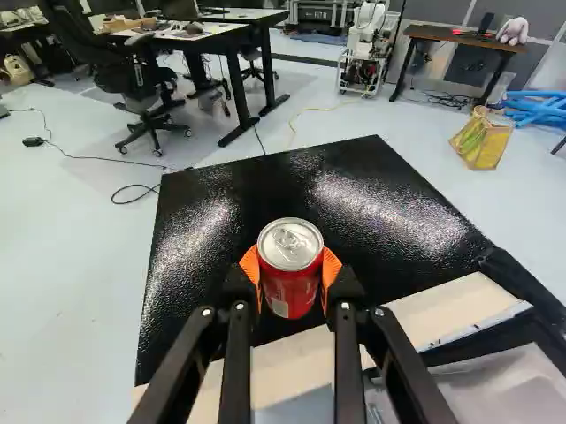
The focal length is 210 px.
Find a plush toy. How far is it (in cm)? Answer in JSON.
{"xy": [513, 30], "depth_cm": 175.4}
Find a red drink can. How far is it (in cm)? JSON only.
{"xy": [291, 266], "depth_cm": 15.7}
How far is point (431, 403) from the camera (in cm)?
7.9
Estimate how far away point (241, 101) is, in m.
1.900
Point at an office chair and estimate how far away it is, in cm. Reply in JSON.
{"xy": [137, 79], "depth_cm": 140.1}
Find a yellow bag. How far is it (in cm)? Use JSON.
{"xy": [482, 138], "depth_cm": 159.0}
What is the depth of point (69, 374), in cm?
83.8
